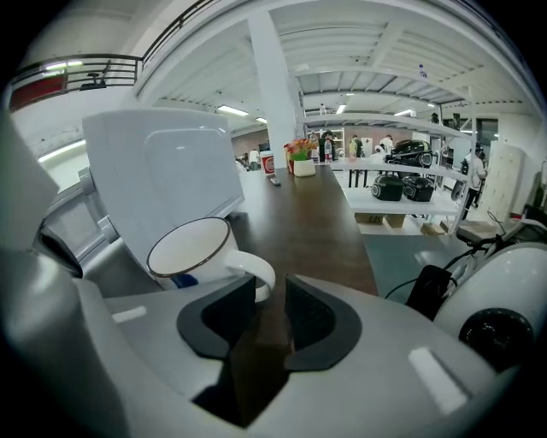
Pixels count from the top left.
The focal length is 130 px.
Query: Length of the straight line joining point (x=299, y=117) and point (x=258, y=315) (mm)? Digits only.
Result: 1192
Query: Point (x=299, y=117) closer than point (x=331, y=230)? Return a boolean.
Result: false
Query: Depth to point (x=258, y=315), please. Give it in mm. Digits only.
Result: 115
Query: Depth of point (x=261, y=204) from the viewer (mm)? Digits only.
Result: 374
Query: So is point (x=269, y=232) further from the camera than 100 mm, would you say? Return a boolean.
Result: true
Query: Does point (x=279, y=95) appear deeper in the image than point (x=314, y=174)? Return a boolean.
Result: true
